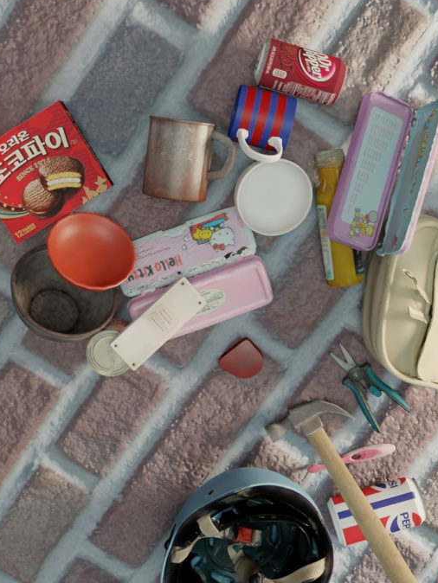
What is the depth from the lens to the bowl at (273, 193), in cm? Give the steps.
Edges: (233, 196), (313, 196)
Actual size across the line of sight ≈ 10.9 cm
Size in pixels = 313 - 233 = 80 px
Focal length ≈ 790 px
Depth = focal length * actual size / size in pixels = 790 * 10.9 / 80 = 107.6 cm
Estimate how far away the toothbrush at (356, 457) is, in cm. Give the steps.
Edges: (307, 467), (395, 446)
Actual size across the line of sight ≈ 13.4 cm
Size in pixels = sqrt((395 - 307)^2 + (467 - 446)^2) = 90 px
Depth = focal length * actual size / size in pixels = 790 * 13.4 / 90 = 117.6 cm
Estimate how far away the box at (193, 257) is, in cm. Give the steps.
Edges: (128, 311), (263, 263)
Actual size across the line of sight ≈ 19.9 cm
Size in pixels = sqrt((263 - 128)^2 + (311 - 263)^2) = 143 px
Depth = focal length * actual size / size in pixels = 790 * 19.9 / 143 = 109.9 cm
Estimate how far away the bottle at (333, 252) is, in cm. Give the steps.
Edges: (323, 150), (347, 287)
Actual size across the line of sight ≈ 19.1 cm
Size in pixels = sqrt((347 - 323)^2 + (287 - 150)^2) = 139 px
Depth = focal length * actual size / size in pixels = 790 * 19.1 / 139 = 108.6 cm
